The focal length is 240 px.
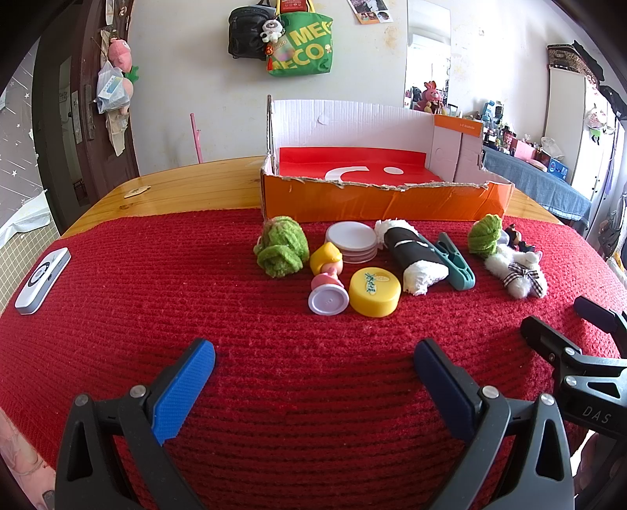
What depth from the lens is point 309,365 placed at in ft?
0.349

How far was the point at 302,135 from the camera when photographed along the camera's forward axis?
33.1 cm

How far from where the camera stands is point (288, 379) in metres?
0.101

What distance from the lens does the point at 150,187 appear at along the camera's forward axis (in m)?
0.341

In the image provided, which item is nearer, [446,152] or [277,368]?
[277,368]

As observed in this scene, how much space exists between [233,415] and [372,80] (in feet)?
4.912

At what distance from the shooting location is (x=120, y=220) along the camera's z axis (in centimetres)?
23.3

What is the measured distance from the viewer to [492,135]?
909mm

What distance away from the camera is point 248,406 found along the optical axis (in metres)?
0.090

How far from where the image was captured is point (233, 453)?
0.238 feet

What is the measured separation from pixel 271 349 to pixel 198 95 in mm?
1532

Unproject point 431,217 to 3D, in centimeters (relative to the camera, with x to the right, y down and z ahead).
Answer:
(11.7, -5.4, 21.4)

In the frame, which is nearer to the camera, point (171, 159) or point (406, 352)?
point (406, 352)

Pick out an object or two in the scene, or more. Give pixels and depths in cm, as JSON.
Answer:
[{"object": "green yarn ball", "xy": [280, 251], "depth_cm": 13.7}, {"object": "orange box", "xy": [376, 204], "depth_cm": 19.0}, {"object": "black-and-white plush roll", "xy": [412, 255], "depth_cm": 14.0}, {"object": "teal clip", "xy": [457, 261], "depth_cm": 15.2}]

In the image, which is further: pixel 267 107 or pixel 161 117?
pixel 161 117

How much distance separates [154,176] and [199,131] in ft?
3.437

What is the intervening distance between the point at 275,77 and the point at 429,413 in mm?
1464

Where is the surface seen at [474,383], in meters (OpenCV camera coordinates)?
(0.057, 0.039, 0.065)
